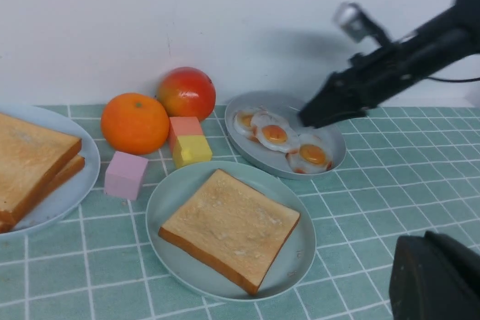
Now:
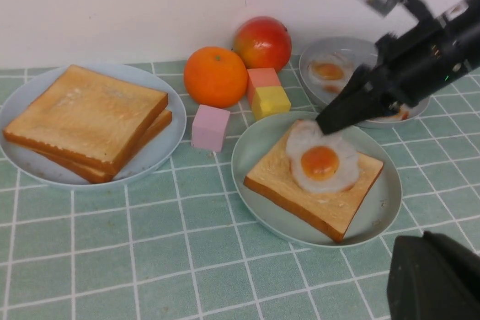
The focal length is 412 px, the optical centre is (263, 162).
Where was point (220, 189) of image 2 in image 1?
[132, 240]
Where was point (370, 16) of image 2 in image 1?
[291, 74]
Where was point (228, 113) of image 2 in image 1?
[146, 160]
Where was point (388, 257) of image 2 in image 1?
[301, 309]
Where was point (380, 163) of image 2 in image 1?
[296, 214]
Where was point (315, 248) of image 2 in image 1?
[229, 303]
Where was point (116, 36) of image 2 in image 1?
[31, 77]
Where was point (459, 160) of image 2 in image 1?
[369, 211]
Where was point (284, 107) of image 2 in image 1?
[205, 156]
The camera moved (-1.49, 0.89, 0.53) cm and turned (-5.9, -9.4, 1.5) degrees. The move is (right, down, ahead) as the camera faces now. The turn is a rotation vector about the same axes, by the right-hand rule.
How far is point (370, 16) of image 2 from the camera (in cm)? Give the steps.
In image 1: (291, 74)
Lens distortion: small
With the camera's turn undone = (291, 74) rotated by (5.9, 9.4, -1.5) degrees = (359, 24)
Parallax in x = 359 - 370 = -11 px
Pixels from centre = 359 - 263 = 96 px
Depth = (focal length × move right - pixels from centre × move ahead) / parallax = (412 × (-1.49) - 96 × 0.53) / (-11) = (-613.88 - 50.88) / (-11) = -664.76 / (-11) = 60.4 cm
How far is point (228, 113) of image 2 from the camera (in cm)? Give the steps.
In image 1: (146, 160)
Lens distortion: small
With the camera's turn undone = (146, 160) rotated by (5.9, 9.4, -1.5) degrees = (215, 120)
Parallax in x = 215 - 228 = -13 px
Pixels from centre = 215 - 263 = -48 px
Depth = (focal length × move right - pixels from centre × move ahead) / parallax = (412 × (-1.49) - (-48) × 0.53) / (-13) = (-613.88 - (-25.44)) / (-13) = -588.44 / (-13) = 45.3 cm
